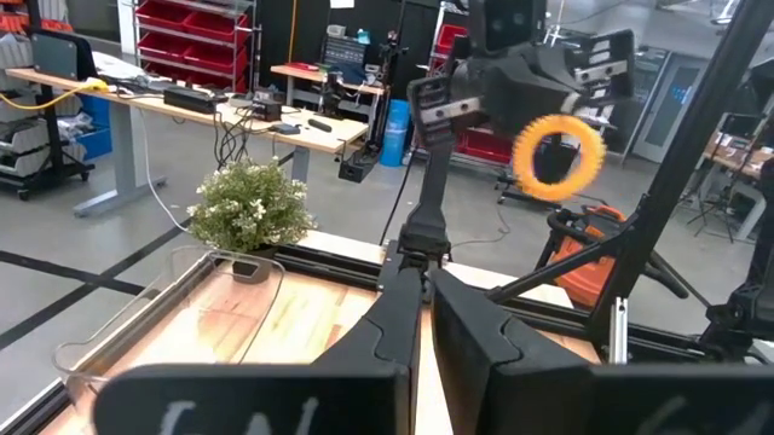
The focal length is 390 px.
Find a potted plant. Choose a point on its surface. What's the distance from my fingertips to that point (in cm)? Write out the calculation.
Where the fingertips would meet: at (426, 289), depth ≈ 11.0 cm
Potted plant: at (250, 218), depth ≈ 60.9 cm
Forward = object depth - fingertip depth = 60.9 - 11.0 = 49.9 cm
Right of the fingertips ≈ -22.7 cm
Down from the fingertips ≈ -2.4 cm
Total distance = sqrt(forward^2 + right^2 + down^2) = sqrt(49.9^2 + (-22.7)^2 + (-2.4)^2) = 54.9 cm
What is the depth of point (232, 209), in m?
0.602
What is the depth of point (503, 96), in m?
0.290
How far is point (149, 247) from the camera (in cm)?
219.5
